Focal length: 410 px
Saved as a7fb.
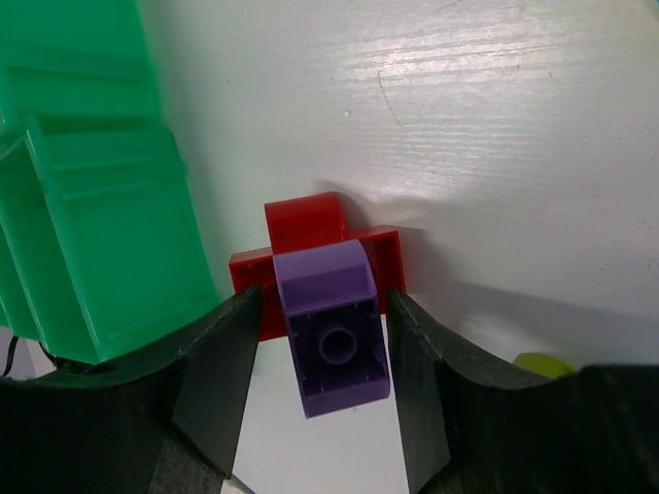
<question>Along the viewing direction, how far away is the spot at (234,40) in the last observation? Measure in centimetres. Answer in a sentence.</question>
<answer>The estimated depth of the spot at (234,40) in the last observation from the camera is 19.8 centimeters.</answer>
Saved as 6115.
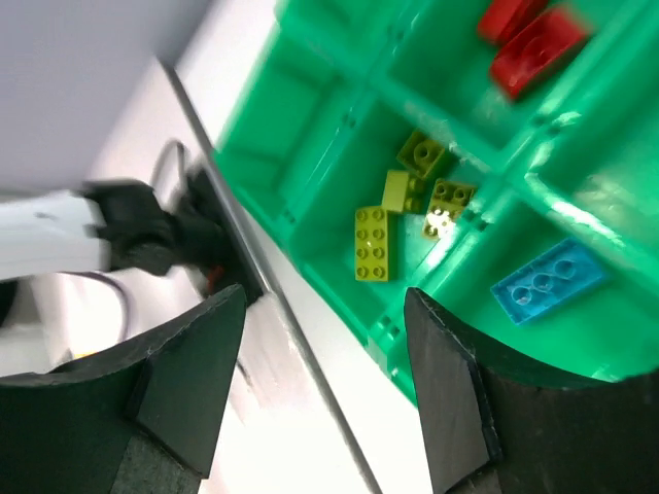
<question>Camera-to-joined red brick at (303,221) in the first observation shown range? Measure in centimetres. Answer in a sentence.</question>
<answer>The depth at the joined red brick at (303,221) in the first observation shown is 16.1 centimeters.</answer>
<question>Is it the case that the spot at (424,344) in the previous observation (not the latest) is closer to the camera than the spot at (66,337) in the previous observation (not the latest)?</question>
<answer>Yes.</answer>
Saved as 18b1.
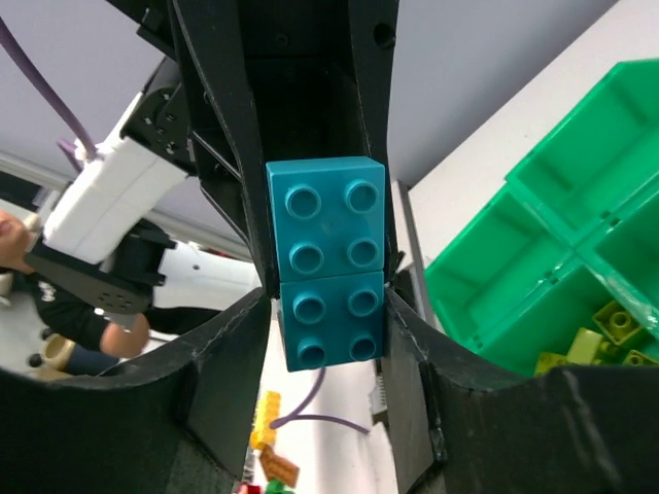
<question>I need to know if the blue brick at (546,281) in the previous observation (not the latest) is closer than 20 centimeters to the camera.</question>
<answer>No.</answer>
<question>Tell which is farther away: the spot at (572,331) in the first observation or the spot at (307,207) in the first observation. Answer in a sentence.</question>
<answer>Comparing the spot at (572,331) in the first observation with the spot at (307,207) in the first observation, the object at greater depth is the spot at (307,207) in the first observation.</answer>
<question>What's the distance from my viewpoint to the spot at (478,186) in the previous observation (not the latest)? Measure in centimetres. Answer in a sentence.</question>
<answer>The range from the camera to the spot at (478,186) in the previous observation (not the latest) is 30.5 centimeters.</answer>
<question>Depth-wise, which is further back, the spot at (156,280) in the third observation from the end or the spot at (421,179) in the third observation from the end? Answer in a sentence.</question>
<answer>For the spot at (156,280) in the third observation from the end versus the spot at (421,179) in the third observation from the end, the deeper object is the spot at (156,280) in the third observation from the end.</answer>
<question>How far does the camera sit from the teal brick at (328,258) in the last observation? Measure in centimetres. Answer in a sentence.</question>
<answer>The distance from the camera to the teal brick at (328,258) in the last observation is 11.8 centimeters.</answer>
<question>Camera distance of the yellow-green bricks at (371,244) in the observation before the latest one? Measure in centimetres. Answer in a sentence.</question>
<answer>Seen from the camera, the yellow-green bricks at (371,244) in the observation before the latest one lies at a depth of 34.5 centimeters.</answer>
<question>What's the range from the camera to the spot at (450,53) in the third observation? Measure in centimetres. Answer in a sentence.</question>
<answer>The camera sees the spot at (450,53) in the third observation at a depth of 57.4 centimeters.</answer>
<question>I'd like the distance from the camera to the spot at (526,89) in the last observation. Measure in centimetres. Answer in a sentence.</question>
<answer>The distance between the lens and the spot at (526,89) in the last observation is 56.7 centimeters.</answer>
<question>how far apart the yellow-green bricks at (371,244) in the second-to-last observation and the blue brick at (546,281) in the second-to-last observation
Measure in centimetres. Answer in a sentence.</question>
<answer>The distance of the yellow-green bricks at (371,244) in the second-to-last observation from the blue brick at (546,281) in the second-to-last observation is about 13.7 centimeters.</answer>
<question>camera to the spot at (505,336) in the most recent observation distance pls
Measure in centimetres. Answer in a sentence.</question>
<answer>The spot at (505,336) in the most recent observation has a depth from the camera of 36.5 centimeters.</answer>
